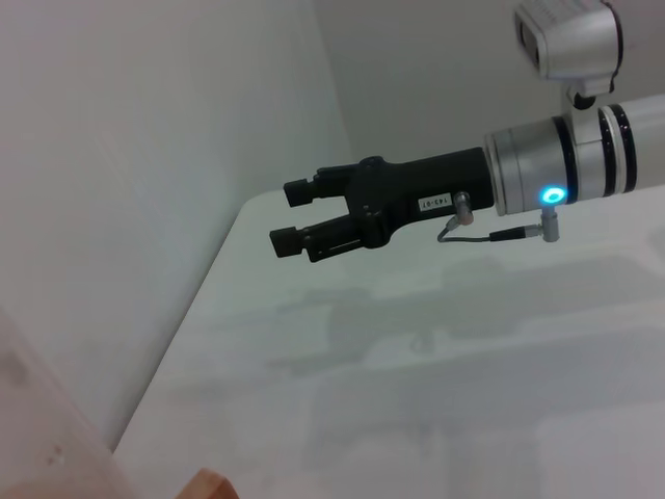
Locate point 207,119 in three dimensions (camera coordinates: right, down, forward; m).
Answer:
(-0.129, -0.147, 0.694)

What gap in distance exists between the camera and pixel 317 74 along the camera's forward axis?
1063 mm

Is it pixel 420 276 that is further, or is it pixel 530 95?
pixel 530 95

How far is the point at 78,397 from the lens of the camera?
0.473m

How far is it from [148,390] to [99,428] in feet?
0.167

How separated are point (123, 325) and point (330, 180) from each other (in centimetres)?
22.2

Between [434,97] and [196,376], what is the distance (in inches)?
29.65

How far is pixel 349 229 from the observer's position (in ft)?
1.276

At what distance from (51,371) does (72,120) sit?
189 millimetres

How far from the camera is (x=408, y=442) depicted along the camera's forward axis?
0.416 meters

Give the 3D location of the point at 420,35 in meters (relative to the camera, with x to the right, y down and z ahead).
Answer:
(0.155, -0.358, 1.049)

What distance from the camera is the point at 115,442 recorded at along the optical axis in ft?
1.650

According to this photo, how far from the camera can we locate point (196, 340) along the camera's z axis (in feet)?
1.861

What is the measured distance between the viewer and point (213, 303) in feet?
1.995

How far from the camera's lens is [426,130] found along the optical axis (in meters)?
1.148

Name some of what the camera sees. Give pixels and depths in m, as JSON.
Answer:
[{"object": "wall", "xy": [157, 157], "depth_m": 0.597}]

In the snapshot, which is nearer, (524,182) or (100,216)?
(524,182)

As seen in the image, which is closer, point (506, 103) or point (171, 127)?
point (171, 127)
